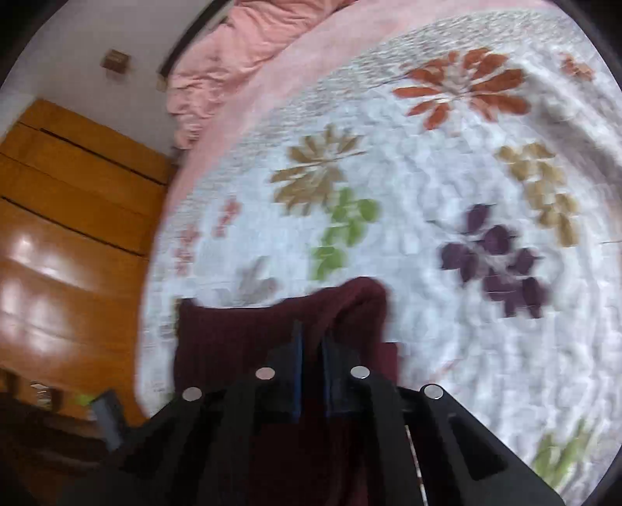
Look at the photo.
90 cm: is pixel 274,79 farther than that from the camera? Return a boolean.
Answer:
False
